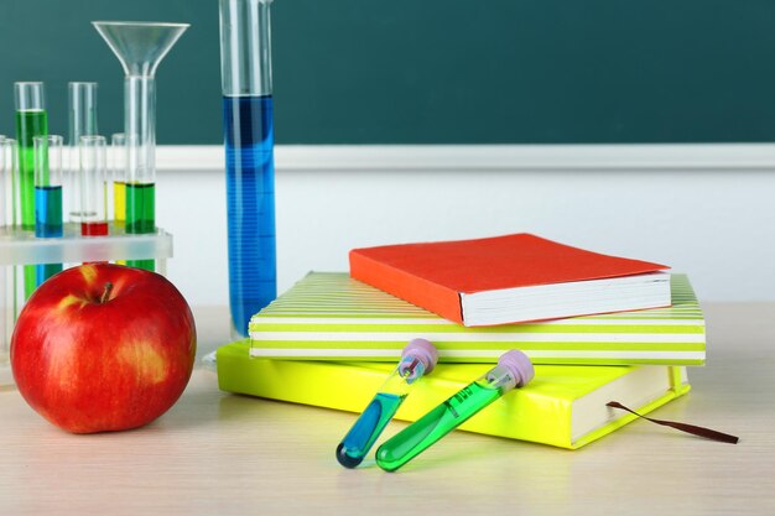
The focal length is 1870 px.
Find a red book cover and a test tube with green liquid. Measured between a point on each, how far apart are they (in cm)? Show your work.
Red book cover: pixel (480, 267), depth ~ 88.8 cm
Test tube with green liquid: pixel (26, 159), depth ~ 93.5 cm
Offset in the image plane ~ 23.2 cm
Depth offset = 93.5 - 88.8 = 4.7 cm
Straight-line distance = sqrt(offset in the image plane**2 + depth offset**2) = sqrt(23.2**2 + 4.7**2) = 23.7 cm
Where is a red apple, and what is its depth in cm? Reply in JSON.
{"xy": [103, 348], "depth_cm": 79.7}
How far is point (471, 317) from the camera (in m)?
0.82
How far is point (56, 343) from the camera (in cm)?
79.8
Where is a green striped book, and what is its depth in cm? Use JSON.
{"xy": [399, 321], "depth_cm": 84.5}
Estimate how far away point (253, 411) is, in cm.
86.3
